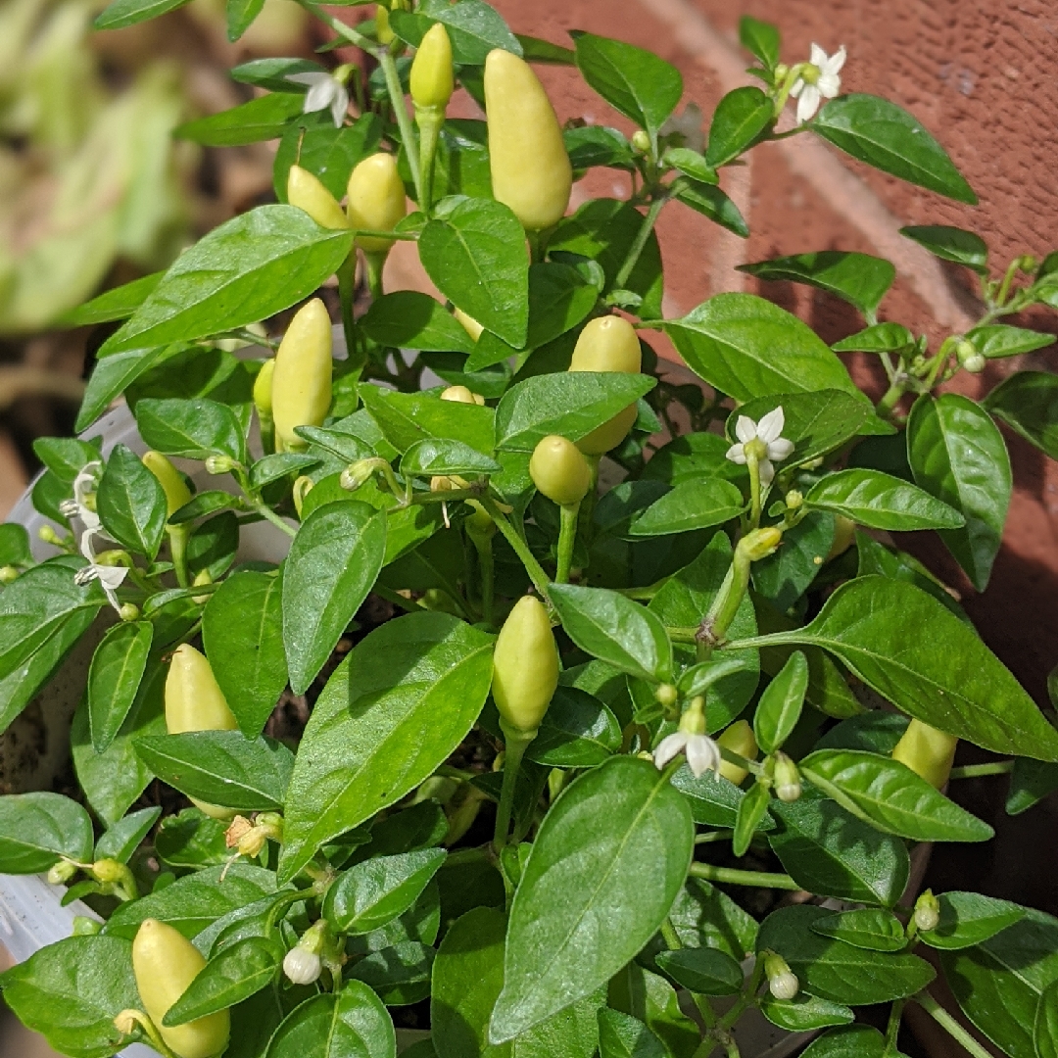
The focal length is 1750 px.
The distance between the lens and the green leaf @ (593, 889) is 25cm.
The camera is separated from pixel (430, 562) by 34cm.
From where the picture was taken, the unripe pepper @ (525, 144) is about 31cm away.
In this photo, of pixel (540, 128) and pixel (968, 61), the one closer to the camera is pixel (540, 128).
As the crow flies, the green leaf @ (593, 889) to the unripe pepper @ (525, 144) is 14cm.
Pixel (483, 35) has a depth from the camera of 33cm.
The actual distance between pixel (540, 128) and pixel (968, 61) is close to 13cm.
